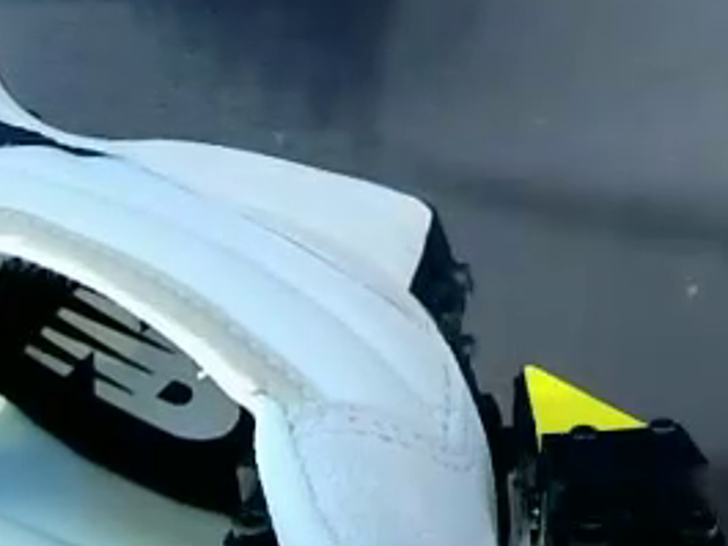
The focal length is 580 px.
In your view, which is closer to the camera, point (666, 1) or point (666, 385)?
point (666, 1)

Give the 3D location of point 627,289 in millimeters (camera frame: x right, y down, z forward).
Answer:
(88, 8, 184)

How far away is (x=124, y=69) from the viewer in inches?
7.10

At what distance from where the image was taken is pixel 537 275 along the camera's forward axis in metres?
0.185

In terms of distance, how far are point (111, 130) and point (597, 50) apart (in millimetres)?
167

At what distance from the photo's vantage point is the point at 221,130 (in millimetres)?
183

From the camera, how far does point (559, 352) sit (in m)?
0.191

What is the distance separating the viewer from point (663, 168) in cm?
17.2

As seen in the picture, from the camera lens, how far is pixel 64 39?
0.180 m

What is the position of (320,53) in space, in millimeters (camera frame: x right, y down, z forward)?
(-15, -68, 173)

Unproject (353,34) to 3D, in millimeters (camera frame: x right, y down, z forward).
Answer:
(-5, -73, 170)

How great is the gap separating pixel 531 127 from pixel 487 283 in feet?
0.173

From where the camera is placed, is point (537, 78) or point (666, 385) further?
point (666, 385)

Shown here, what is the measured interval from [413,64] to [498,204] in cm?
5.2

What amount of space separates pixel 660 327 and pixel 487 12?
0.408ft

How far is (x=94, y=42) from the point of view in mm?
179

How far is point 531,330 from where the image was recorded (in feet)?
0.623

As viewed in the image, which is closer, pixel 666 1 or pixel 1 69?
pixel 666 1

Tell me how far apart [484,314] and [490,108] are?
0.221ft

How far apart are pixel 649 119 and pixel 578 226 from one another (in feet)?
0.141

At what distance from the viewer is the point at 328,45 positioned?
0.172 m
